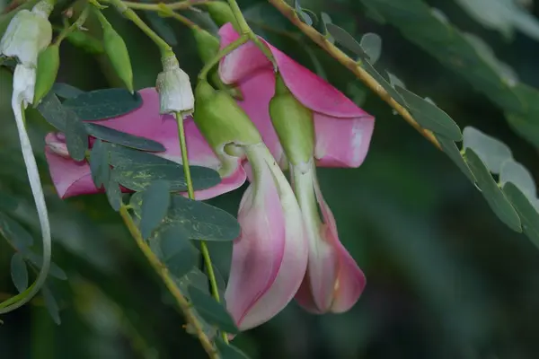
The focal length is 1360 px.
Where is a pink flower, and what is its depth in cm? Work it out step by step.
Location: (327, 151)
Edge pixels: (268, 43), (349, 307)
Size in pixels = √((349 − 268)² + (307 − 43)²) = 276 px
True size ≈ 4.1 cm
Distance from the camera = focal length × true size / size in pixels = 1360 × 4.1 / 276 = 20.2 cm
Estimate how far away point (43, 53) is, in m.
0.18
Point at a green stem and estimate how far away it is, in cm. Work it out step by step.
Location: (191, 197)
Edge pixels: (177, 112), (225, 342)
Size in pixels = √((225 − 177)² + (342 − 112)²) = 235 px
True size ≈ 3.2 cm
Distance from the camera = focal length × true size / size in pixels = 1360 × 3.2 / 235 = 18.5 cm
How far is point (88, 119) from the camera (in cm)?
19.9
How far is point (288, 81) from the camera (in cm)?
19.9
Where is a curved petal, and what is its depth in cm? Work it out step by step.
Location: (266, 247)
Edge pixels: (259, 324), (266, 148)
Size in pixels = √((266 − 259)² + (324 − 148)²) = 176 px
True size ≈ 2.5 cm
Distance from the camera = focal length × true size / size in pixels = 1360 × 2.5 / 176 = 19.3 cm
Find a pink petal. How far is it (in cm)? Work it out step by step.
Location: (289, 74)
Edge pixels: (221, 45), (372, 118)
Size in pixels = √((372 − 221)² + (118 − 45)²) = 168 px
True size ≈ 2.5 cm
Distance from the camera = focal length × true size / size in pixels = 1360 × 2.5 / 168 = 20.2 cm
